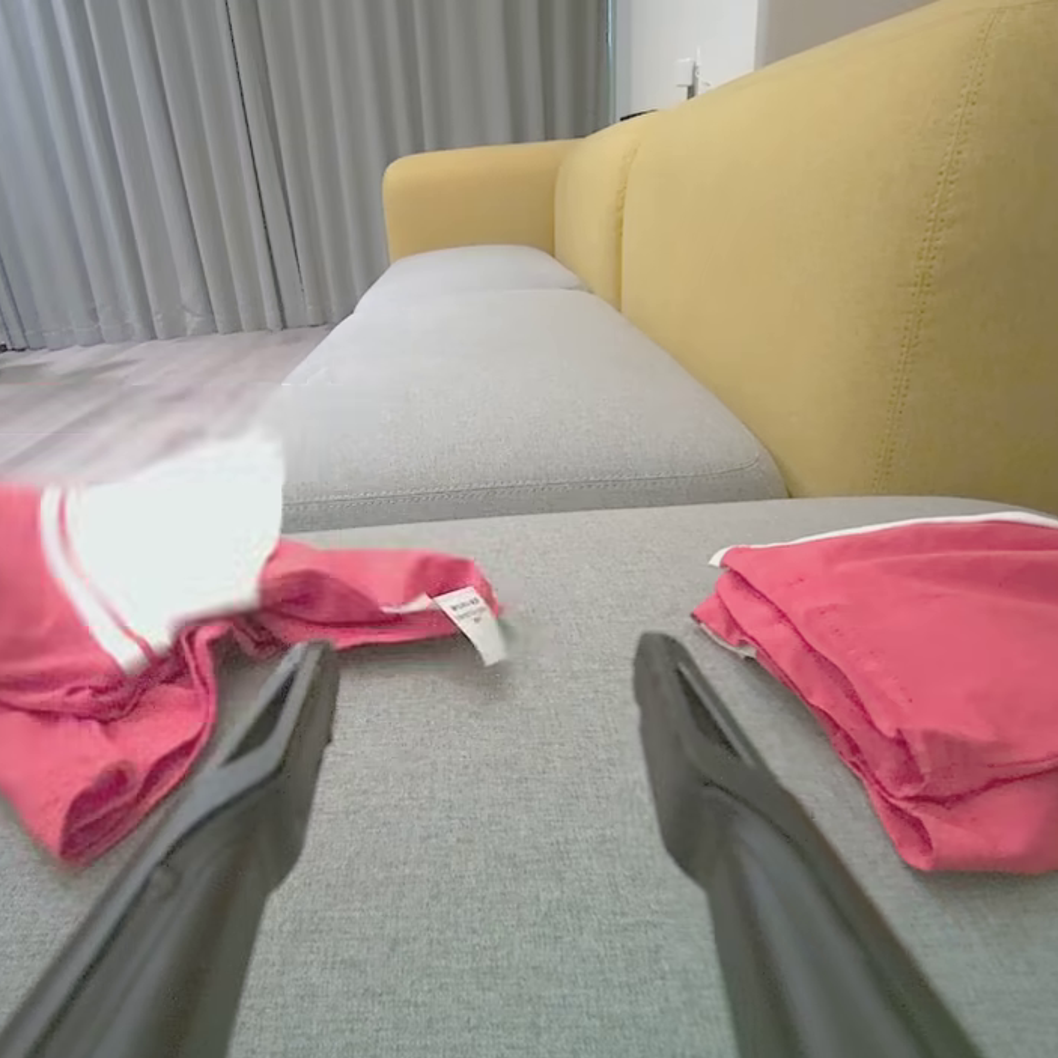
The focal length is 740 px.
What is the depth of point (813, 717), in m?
0.264
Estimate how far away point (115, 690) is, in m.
0.274
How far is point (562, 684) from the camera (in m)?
0.286
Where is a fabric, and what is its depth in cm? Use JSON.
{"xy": [530, 411], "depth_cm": 69.6}
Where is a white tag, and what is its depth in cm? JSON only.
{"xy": [464, 607], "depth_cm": 30.3}
